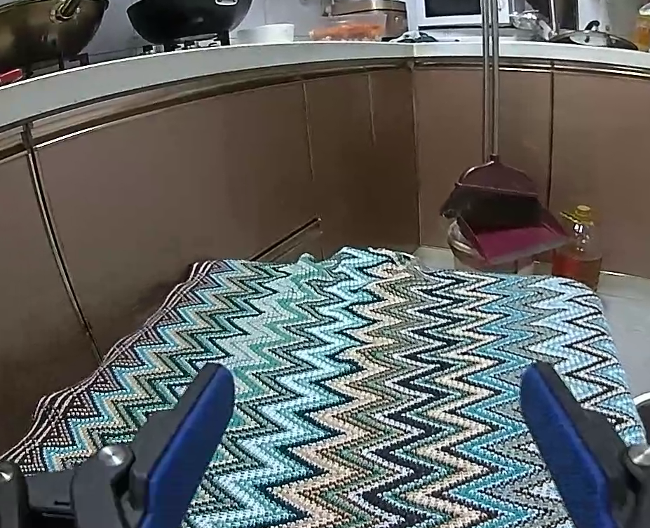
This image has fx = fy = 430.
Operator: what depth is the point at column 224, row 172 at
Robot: About 70.0 cm
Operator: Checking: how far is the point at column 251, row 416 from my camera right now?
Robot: About 38.0 cm
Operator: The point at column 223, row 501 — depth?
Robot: About 29.5 cm
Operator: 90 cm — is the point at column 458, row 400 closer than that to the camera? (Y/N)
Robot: Y
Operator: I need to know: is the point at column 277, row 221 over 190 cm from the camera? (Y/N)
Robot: N
